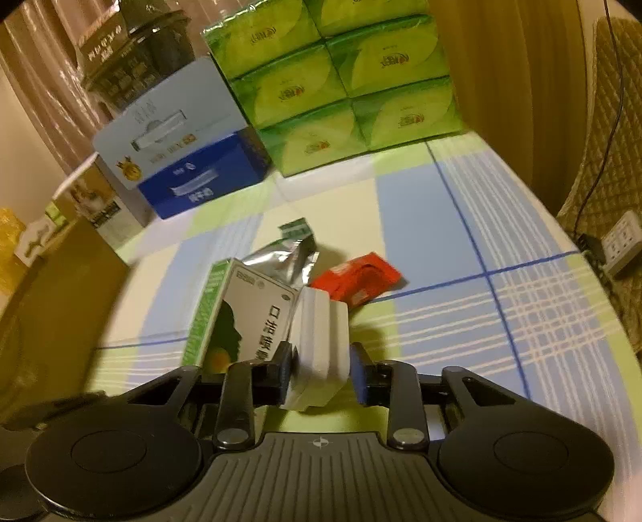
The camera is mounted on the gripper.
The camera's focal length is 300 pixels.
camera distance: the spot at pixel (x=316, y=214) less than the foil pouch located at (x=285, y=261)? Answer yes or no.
no
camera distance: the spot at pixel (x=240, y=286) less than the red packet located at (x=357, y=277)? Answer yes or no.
yes
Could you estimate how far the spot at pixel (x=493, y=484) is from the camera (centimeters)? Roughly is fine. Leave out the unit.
4
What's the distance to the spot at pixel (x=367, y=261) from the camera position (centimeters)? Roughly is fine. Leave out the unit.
24
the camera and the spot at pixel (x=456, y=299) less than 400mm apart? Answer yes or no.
yes
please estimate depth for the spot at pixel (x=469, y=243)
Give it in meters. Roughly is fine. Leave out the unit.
0.23
